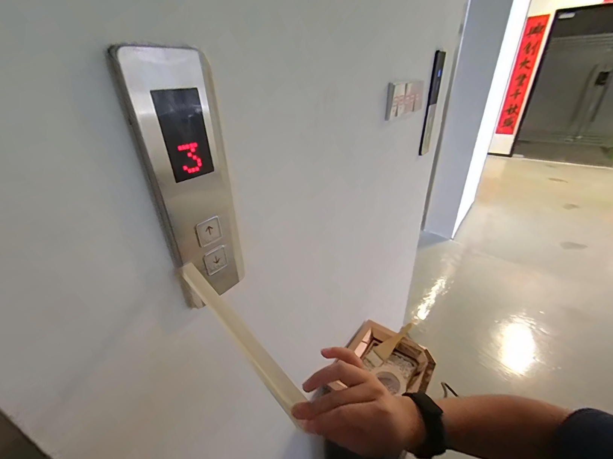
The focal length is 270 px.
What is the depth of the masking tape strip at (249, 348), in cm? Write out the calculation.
Edges: (180, 268), (300, 425)
Actual span ~ 22.3 cm
Span in the image = sqrt((300 - 180)**2 + (425 - 268)**2) = 198 px
Distance = focal length * actual span / span in the image = 270 * 22.3 / 198 = 30.4 cm
